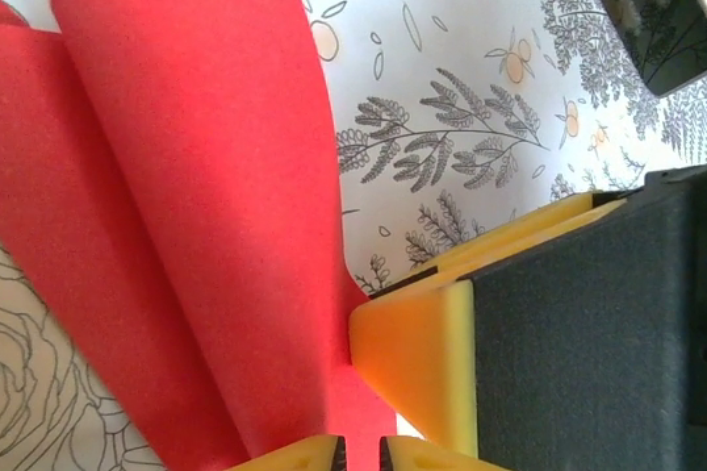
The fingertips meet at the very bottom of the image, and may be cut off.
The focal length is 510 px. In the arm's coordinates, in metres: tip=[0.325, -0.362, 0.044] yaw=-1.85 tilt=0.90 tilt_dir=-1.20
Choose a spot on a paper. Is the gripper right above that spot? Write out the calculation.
Paper: pixel (192, 190)
Going straight down, the gripper lands at: (302, 437)
Gap right in the picture ≈ -0.025 m
Gap up in the picture ≈ 0.049 m
Picture right, in the arm's axes = (cos(yaw), sin(yaw)) = (cos(-1.85), sin(-1.85)) = (-0.276, -0.961)
Picture up, in the arm's axes = (-sin(yaw), cos(yaw)) = (0.961, -0.276)
Move = gap right · picture right + gap up · picture up = -0.025 · (-0.276, -0.961) + 0.049 · (0.961, -0.276) = (0.054, 0.011) m
Target = tip + move = (0.325, -0.362) + (0.054, 0.011) = (0.379, -0.351) m
Length of the move = √(0.054² + 0.011²) = 0.055 m
Lined up (within 0.02 m)? 0.055 ≥ 0.02, so no
